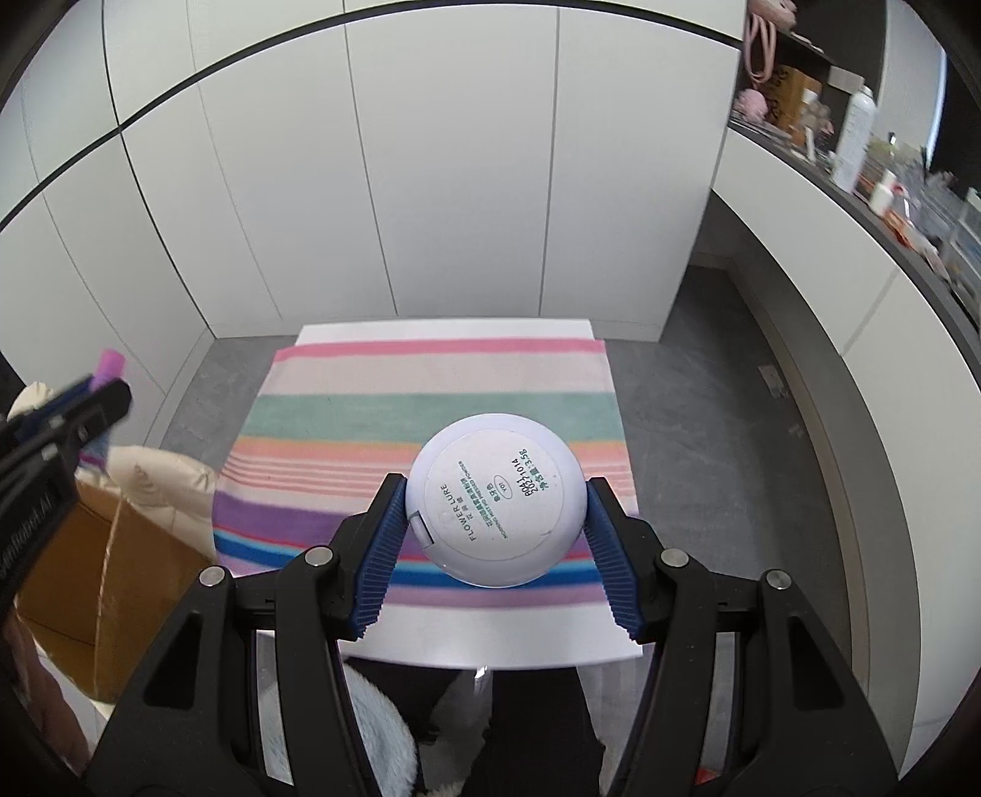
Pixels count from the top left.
**Wider than 4 cm? I mean the white round lid at <495, 493>.
(1) Yes (2) No**
1

**Next: the striped cloth or the white round lid at <495, 493>, which is closer to the camera?
(1) the striped cloth (2) the white round lid**
2

**Using depth, how far is the striped cloth at <338, 416> from the white round lid at <495, 493>?
(1) 27.5 cm (2) 48.7 cm**
2

